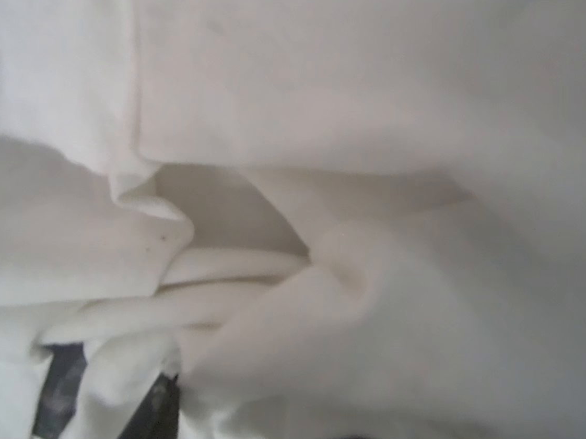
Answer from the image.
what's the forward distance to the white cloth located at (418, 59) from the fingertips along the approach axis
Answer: Roughly 18 millimeters
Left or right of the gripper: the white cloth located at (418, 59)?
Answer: Right
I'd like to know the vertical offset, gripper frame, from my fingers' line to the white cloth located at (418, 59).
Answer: Up by 76 millimeters
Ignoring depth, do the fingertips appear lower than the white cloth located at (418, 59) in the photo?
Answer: Yes
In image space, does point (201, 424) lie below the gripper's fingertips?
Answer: Yes
